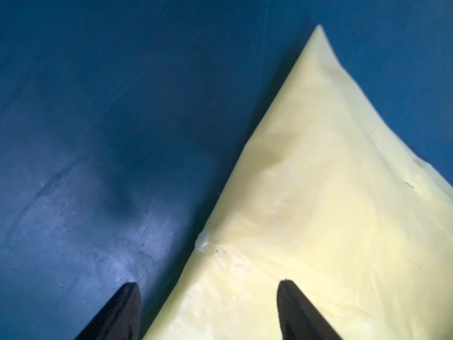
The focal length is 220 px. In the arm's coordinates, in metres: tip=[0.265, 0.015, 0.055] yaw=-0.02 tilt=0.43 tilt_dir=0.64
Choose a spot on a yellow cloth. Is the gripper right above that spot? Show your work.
Yellow cloth: at (336, 214)
Going straight down, the gripper lands at: (188, 225)
Gap right in the image ≈ 0.104 m
Gap up in the image ≈ -0.006 m, after correcting for the viewing angle (in raw pixels, the point is above the landing spot)
Image right, in the arm's axes = (cos(yaw), sin(yaw)) = (cos(-0.02), sin(-0.02)) = (1.000, -0.020)
Image up, in the arm's axes = (-sin(yaw), cos(yaw)) = (0.020, 1.000)
Move = gap right × image right + gap up × image up = 0.104 × (1.000, -0.020) + (-0.006) × (0.020, 1.000) = (0.104, -0.008) m
New position = tip + move = (0.265, 0.015) + (0.104, -0.008) = (0.369, 0.007) m
Distance to move = √(0.104² + (-0.008)²) = 0.104 m
Lined up (within 0.02 m)? 0.104 ≥ 0.02, so no
